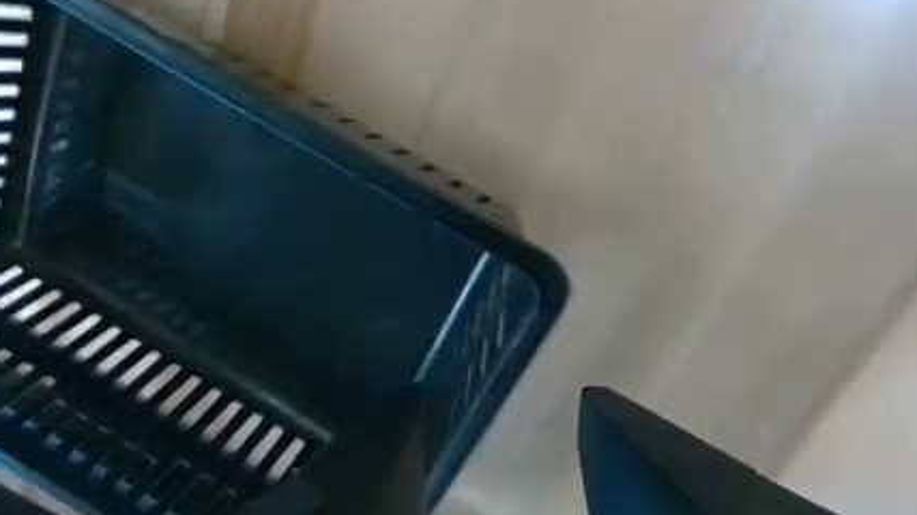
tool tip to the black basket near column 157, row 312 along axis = 10 centimetres
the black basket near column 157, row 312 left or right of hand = left
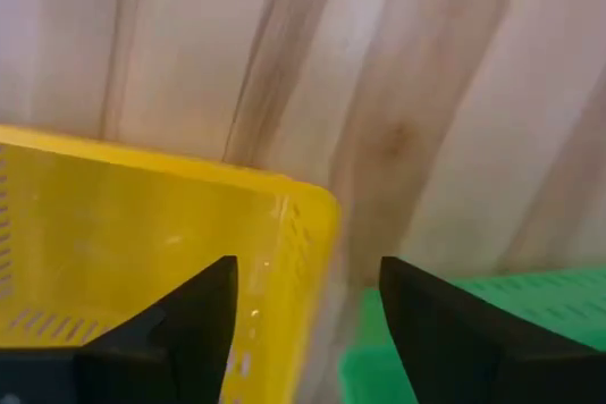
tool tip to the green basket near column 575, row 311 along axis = 3 centimetres
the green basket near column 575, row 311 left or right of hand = right
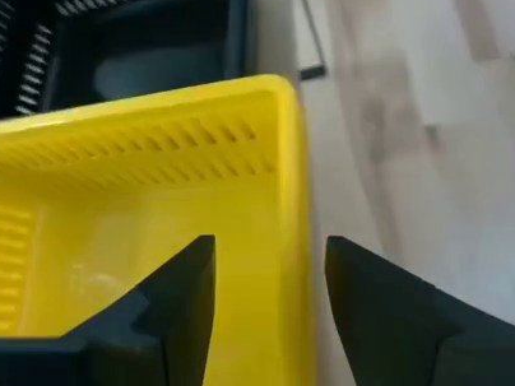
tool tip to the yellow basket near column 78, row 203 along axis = 10 centimetres
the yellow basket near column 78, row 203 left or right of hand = left
